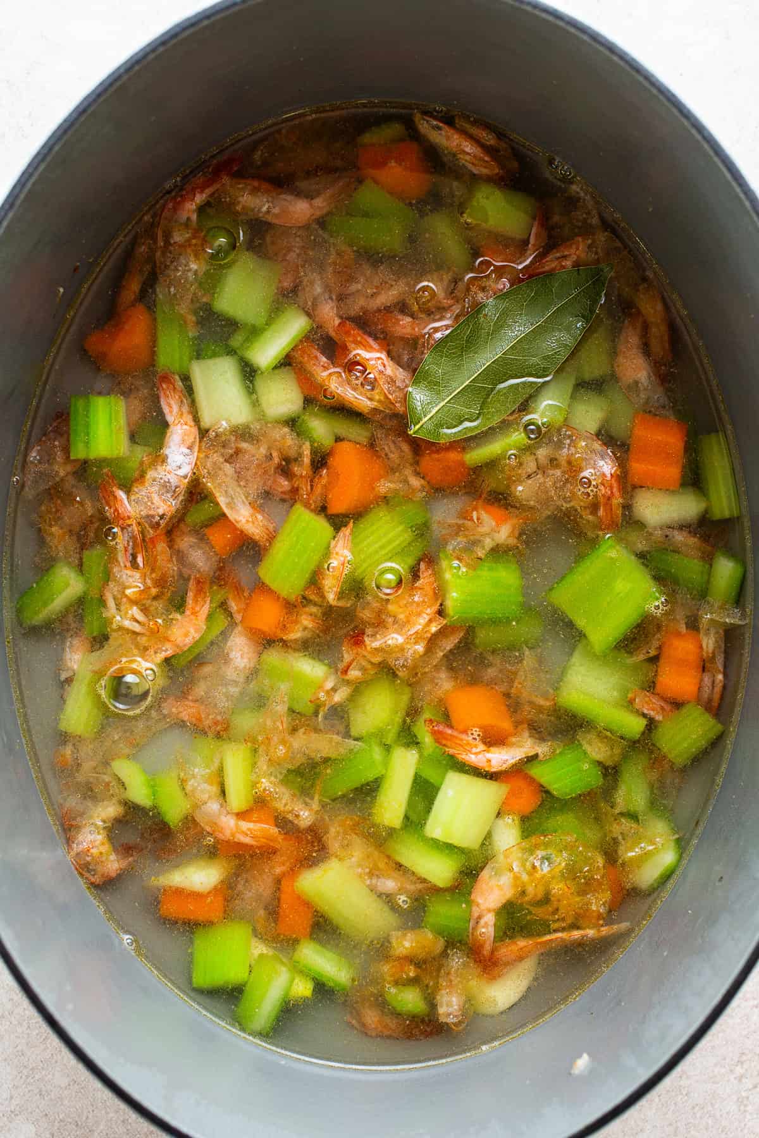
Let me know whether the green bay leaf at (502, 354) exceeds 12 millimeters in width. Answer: Yes
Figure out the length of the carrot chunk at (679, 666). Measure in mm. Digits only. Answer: 21
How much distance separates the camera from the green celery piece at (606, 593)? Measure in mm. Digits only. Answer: 389
